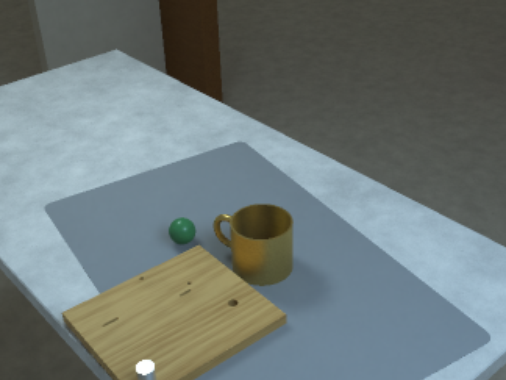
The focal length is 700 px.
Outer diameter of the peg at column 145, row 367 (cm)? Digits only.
2.1
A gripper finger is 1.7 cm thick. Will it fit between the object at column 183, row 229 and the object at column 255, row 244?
Yes.
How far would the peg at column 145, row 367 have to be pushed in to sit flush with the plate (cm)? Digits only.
2.7
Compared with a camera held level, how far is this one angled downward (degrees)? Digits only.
33
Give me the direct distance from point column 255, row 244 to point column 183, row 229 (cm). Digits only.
14.1
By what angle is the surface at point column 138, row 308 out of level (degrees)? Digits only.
0
